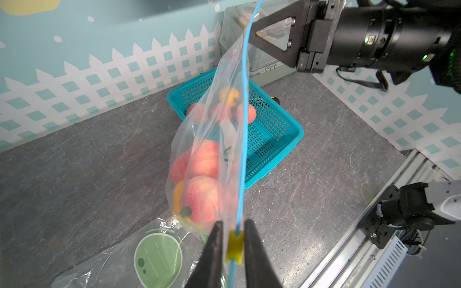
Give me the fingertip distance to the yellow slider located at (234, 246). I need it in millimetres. That's about 15 mm.
